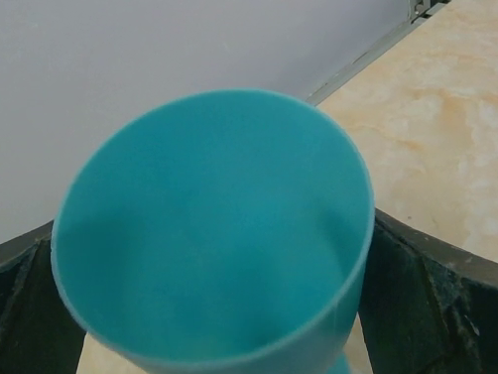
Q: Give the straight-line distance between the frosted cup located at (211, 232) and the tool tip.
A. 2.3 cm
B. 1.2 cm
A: B
